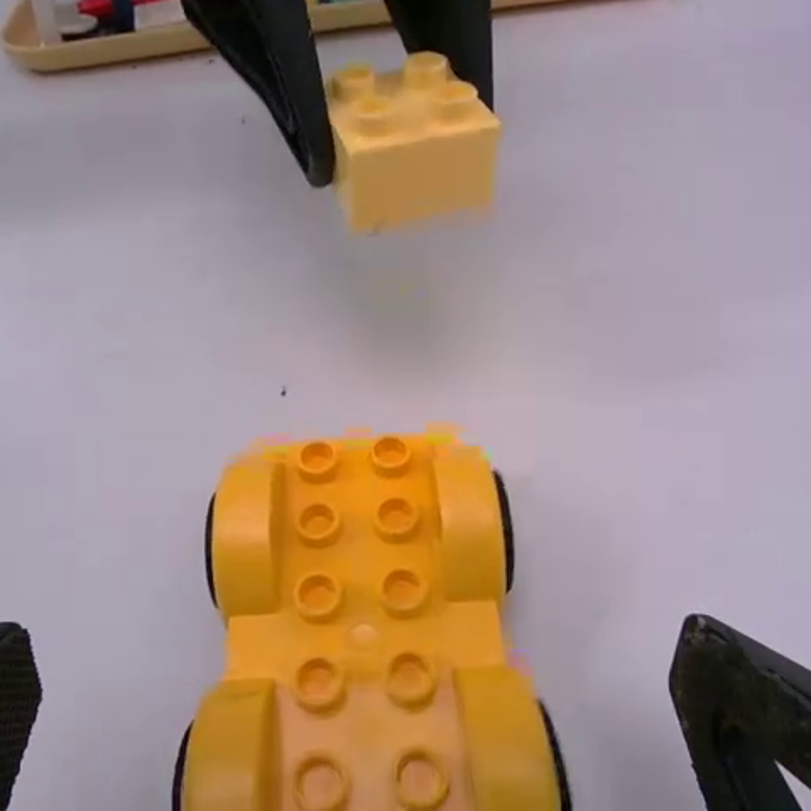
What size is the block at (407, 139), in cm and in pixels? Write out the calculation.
Actual size: about 3.3 cm
Edge pixels: (337, 153), (498, 121)
Size in the image = sqrt((498 - 337)^2 + (153 - 121)^2) = 164 px
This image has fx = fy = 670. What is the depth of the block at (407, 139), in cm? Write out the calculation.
Distance = focal length * actual size / size in the image = 670 * 3.3 / 164 = 13.5 cm
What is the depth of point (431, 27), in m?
0.16
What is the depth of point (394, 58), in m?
0.33
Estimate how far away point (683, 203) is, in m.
0.23
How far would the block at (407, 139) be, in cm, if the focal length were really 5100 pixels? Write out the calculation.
Distance = focal length * actual size / size in the image = 5100 * 3.3 / 164 = 102.6 cm
